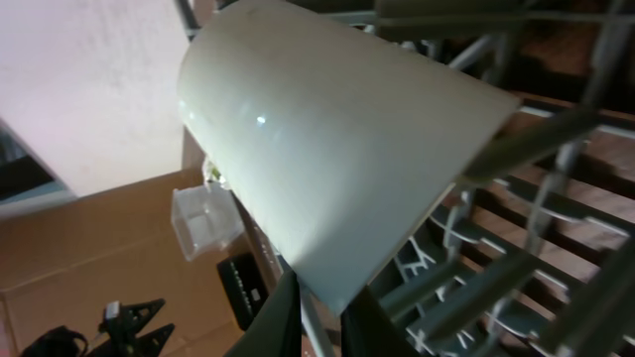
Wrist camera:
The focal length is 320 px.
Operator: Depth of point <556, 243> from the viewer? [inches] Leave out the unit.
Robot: 6.3
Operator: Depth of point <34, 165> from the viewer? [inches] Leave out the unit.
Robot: 35.3
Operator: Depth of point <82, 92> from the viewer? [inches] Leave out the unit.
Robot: 25.3
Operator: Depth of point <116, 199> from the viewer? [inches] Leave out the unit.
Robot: 45.2
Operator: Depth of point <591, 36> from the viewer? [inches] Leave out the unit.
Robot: 4.7
